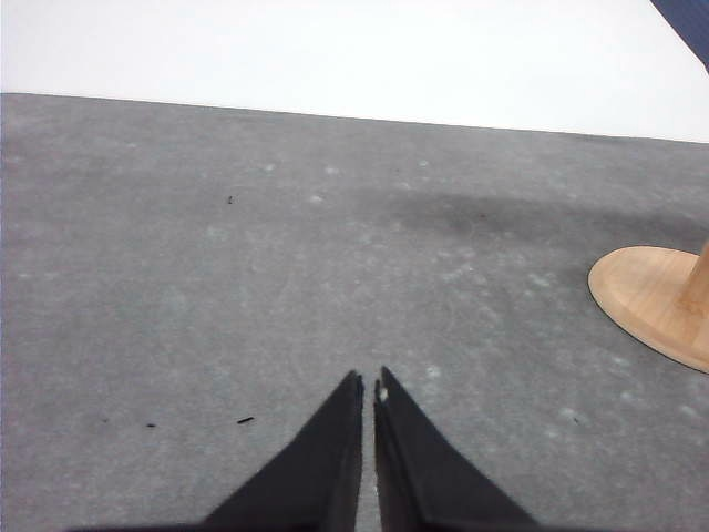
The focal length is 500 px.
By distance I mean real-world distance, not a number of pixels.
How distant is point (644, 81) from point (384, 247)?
0.546 m

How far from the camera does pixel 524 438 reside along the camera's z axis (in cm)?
26.4

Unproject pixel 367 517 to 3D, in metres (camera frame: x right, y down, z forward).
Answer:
(-0.001, 0.109, 0.219)

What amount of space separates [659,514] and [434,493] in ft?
0.713

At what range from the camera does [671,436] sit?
0.905ft

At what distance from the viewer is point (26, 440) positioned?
0.233 metres

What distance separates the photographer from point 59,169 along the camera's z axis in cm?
47.6

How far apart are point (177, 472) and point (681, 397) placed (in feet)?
0.928

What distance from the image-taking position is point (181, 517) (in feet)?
0.691

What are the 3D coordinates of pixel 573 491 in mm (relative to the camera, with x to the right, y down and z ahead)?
(97, 107, 240)

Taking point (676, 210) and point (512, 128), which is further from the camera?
point (512, 128)

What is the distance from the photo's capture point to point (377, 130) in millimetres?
671

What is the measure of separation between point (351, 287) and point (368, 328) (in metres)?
0.046

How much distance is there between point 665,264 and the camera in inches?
16.36

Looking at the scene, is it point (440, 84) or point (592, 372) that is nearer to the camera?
point (592, 372)

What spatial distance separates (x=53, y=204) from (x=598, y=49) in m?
0.681

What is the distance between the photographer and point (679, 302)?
0.369 metres

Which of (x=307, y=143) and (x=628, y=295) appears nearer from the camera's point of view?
(x=628, y=295)

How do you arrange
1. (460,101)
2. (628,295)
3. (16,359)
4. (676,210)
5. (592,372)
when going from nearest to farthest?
(16,359) < (592,372) < (628,295) < (676,210) < (460,101)

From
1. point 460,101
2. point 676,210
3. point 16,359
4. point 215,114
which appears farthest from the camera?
point 460,101

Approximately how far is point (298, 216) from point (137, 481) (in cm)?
26.6

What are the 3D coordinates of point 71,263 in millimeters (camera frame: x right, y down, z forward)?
(-207, -1, 352)

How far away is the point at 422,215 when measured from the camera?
47.4 centimetres
